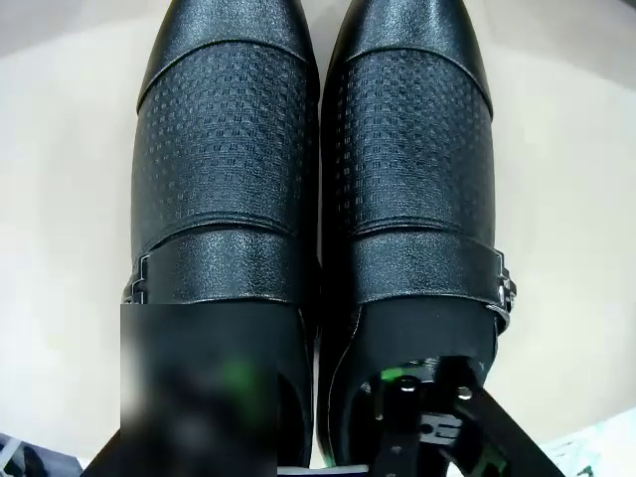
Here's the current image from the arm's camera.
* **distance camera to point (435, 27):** 12.6 cm
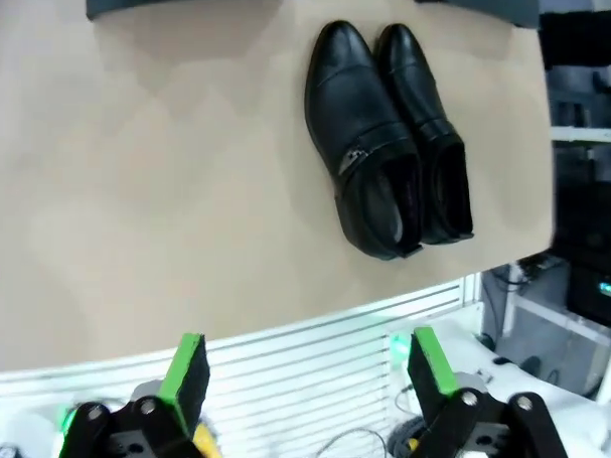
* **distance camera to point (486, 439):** 8.6 cm
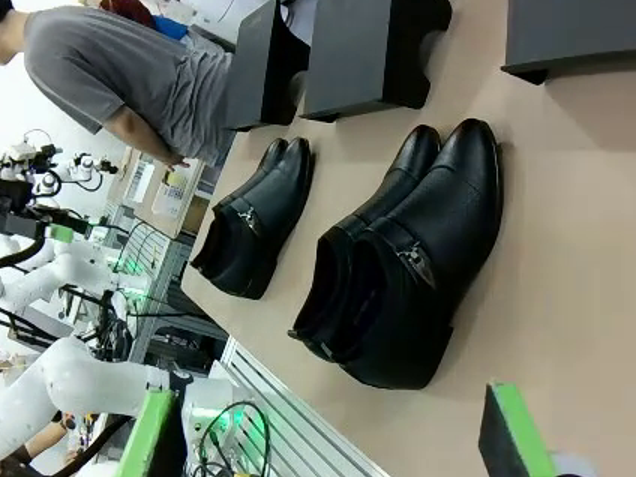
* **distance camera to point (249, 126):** 104.3 cm
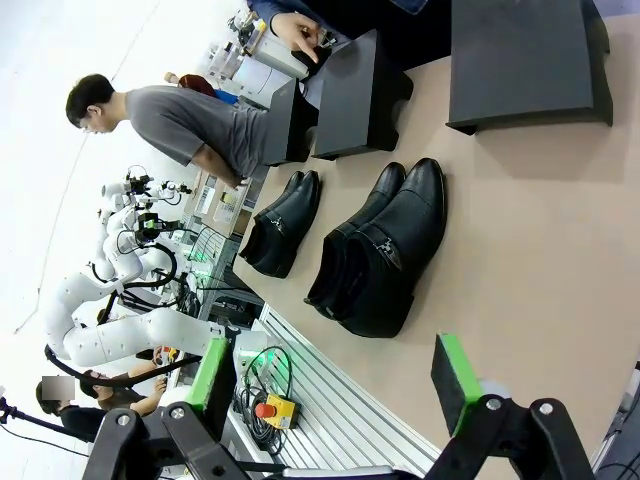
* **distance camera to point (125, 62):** 261.7 cm
